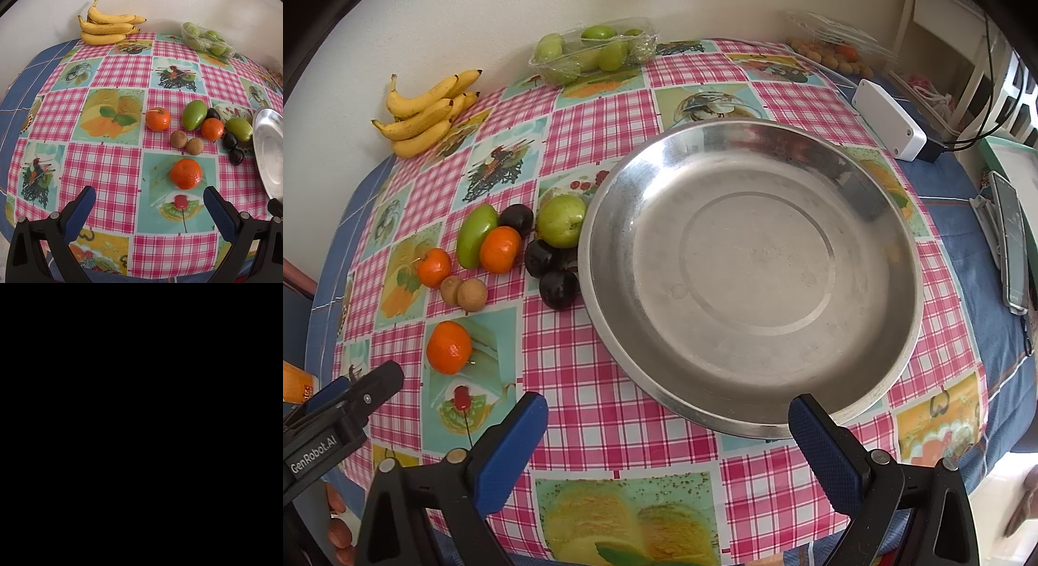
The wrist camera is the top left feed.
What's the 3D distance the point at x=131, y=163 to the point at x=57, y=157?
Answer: Approx. 130 mm
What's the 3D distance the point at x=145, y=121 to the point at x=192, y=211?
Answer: Approx. 149 mm
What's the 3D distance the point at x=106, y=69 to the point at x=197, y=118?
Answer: Approx. 237 mm
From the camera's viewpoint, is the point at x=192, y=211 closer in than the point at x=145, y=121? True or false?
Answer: True
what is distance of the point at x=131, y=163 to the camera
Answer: Approx. 191 mm
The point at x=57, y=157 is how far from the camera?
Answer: Approx. 196 mm
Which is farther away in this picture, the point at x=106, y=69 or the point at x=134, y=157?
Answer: The point at x=106, y=69
